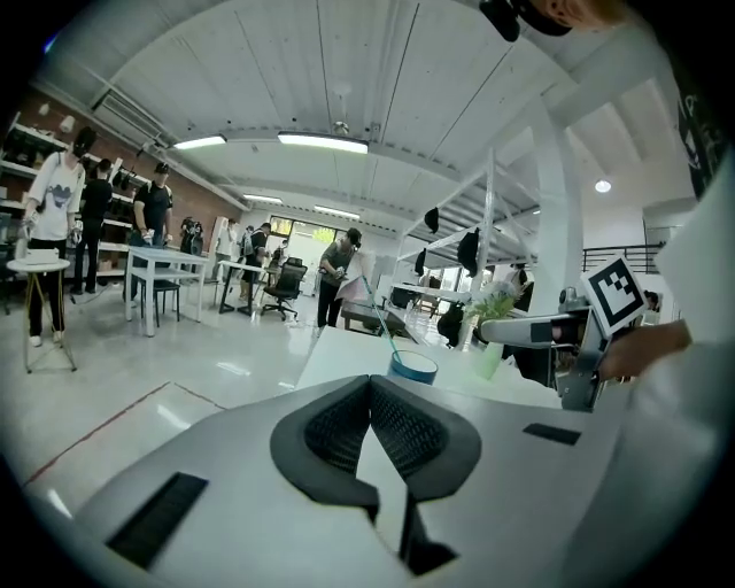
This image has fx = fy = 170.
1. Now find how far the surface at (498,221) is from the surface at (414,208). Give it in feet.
9.9 feet
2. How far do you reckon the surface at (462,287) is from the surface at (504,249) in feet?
11.4 feet
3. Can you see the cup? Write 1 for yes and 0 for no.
1
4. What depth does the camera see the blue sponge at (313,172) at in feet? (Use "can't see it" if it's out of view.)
can't see it
